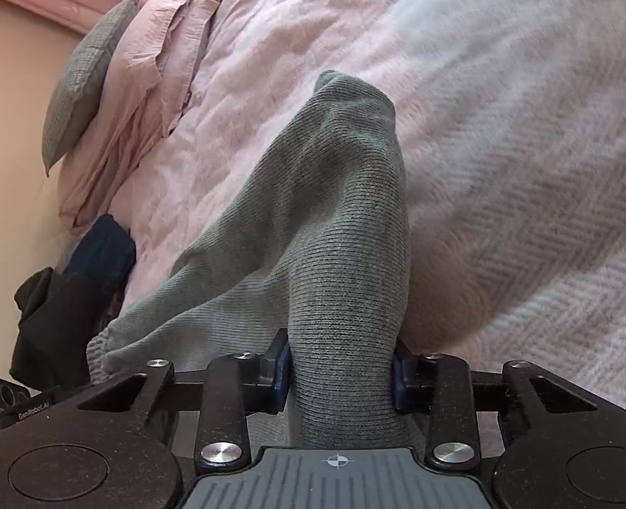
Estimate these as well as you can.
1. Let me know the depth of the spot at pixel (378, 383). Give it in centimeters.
10.6 centimeters
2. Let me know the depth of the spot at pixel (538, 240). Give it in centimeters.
13.2 centimeters
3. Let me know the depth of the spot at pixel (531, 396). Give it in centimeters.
7.0 centimeters
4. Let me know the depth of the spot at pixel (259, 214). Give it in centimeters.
17.4 centimeters
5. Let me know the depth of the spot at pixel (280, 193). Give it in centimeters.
16.6 centimeters
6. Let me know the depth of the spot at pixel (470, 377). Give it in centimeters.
8.4 centimeters
